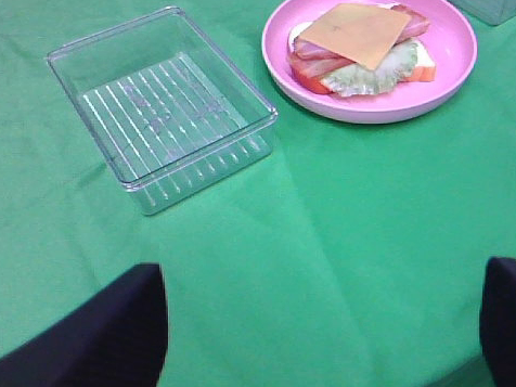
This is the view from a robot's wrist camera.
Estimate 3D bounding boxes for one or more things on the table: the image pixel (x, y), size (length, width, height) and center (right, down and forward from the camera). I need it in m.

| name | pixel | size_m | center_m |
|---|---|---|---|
| clear plastic tray | [170, 115] | [0.193, 0.133, 0.050] | [-0.083, -0.083, 0.488] |

